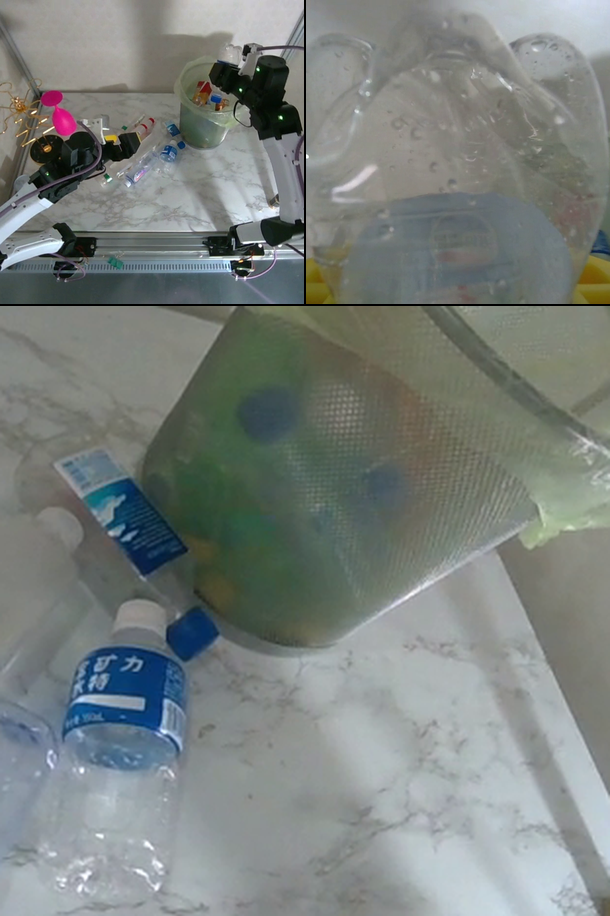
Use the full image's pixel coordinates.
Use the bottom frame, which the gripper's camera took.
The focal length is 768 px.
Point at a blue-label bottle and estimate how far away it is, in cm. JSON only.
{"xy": [122, 748], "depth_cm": 38.4}
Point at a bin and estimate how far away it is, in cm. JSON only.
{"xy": [442, 465], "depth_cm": 39.1}
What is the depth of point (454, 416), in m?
0.364
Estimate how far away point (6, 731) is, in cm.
38.2
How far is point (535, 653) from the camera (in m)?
0.765
